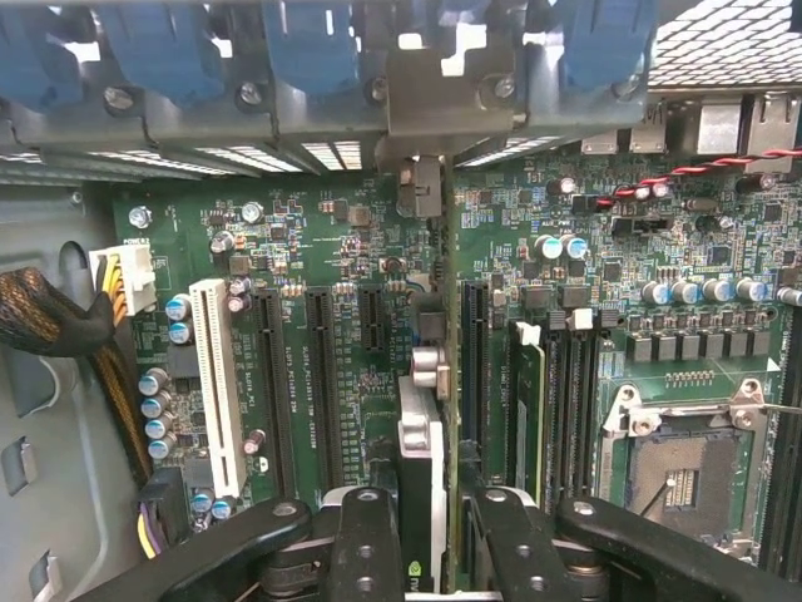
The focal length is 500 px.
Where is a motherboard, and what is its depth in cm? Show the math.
Pixel: (619, 326)
Edge pixels: (133, 327), (785, 363)
Size in pixels = sqrt((785 - 133)^2 + (363 - 327)^2) = 653 px
Real size ≈ 27.7 cm
Distance = focal length * real size / size in pixels = 500 * 27.7 / 653 = 21.2 cm
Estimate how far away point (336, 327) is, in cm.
20.0
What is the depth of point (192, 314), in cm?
19.1
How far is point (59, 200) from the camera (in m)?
0.165
